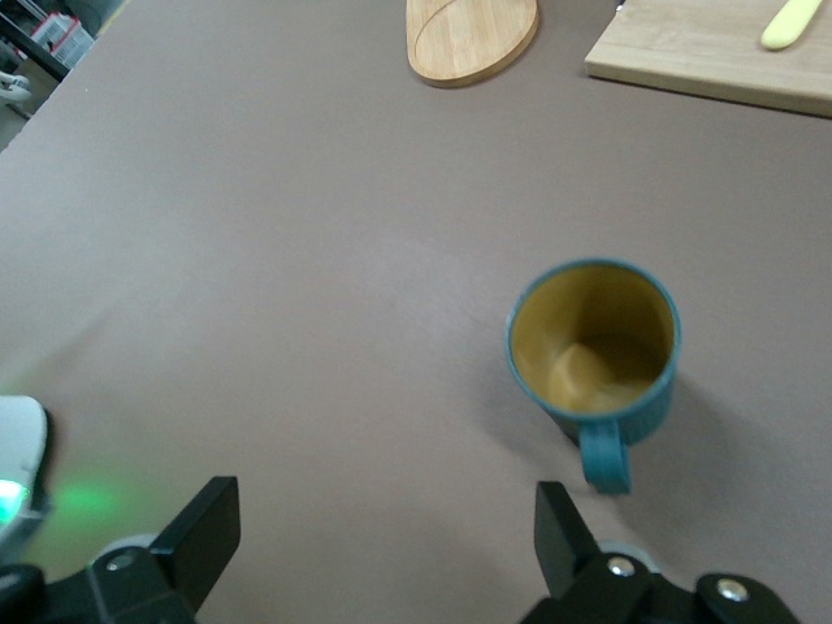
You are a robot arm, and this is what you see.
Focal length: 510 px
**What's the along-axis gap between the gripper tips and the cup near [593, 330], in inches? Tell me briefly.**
The approach-axis offset between the TCP and the cup near [593, 330] is 7 inches.

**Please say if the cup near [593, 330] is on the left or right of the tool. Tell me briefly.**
To bring the tool in line with the cup near [593, 330], nudge it right.

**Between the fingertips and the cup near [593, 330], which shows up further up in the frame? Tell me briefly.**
In the frame, the cup near [593, 330] appears further up.

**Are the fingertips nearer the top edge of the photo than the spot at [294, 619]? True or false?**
True.

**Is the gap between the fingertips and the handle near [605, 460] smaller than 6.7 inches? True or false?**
true

